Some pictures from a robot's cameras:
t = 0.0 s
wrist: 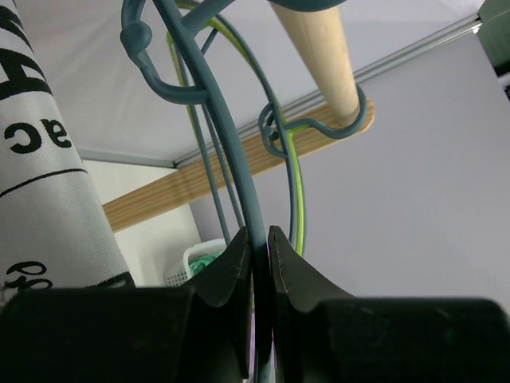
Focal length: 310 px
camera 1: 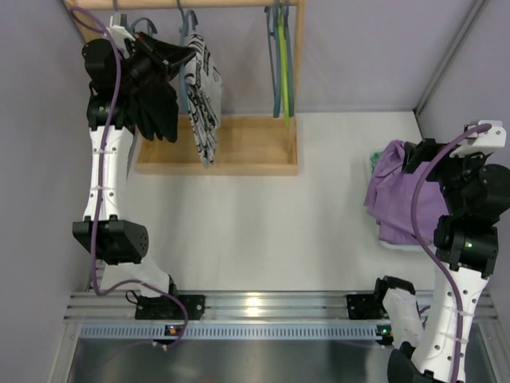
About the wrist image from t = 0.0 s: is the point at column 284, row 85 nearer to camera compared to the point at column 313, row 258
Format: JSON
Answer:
{"answer": true}
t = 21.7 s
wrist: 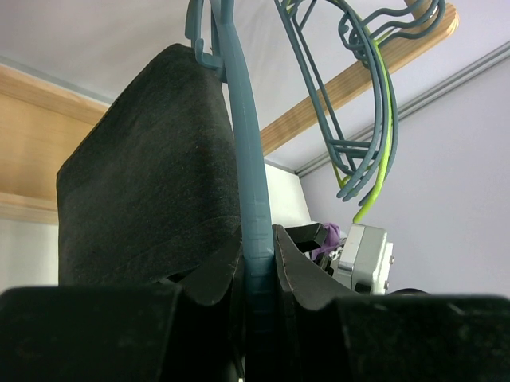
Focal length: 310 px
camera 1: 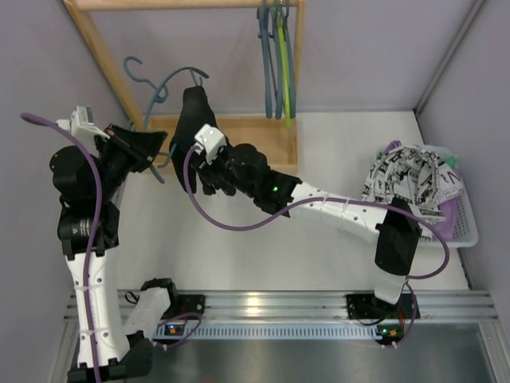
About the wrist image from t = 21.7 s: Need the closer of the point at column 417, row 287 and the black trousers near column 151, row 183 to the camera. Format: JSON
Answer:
{"answer": "black trousers near column 151, row 183"}
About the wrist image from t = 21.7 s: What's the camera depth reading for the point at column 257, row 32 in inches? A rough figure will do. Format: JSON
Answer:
{"answer_in": 25}
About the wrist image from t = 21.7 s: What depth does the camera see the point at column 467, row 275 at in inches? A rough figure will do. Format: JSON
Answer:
{"answer_in": 31}
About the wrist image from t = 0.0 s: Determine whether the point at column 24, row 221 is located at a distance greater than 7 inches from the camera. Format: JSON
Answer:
{"answer": false}
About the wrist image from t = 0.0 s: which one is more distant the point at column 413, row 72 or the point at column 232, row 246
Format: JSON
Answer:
{"answer": "point at column 413, row 72"}
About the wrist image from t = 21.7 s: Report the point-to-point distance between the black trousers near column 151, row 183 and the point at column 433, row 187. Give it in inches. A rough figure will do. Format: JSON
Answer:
{"answer_in": 35}
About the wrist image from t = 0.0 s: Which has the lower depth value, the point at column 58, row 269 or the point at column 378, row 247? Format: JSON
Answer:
{"answer": "point at column 58, row 269"}
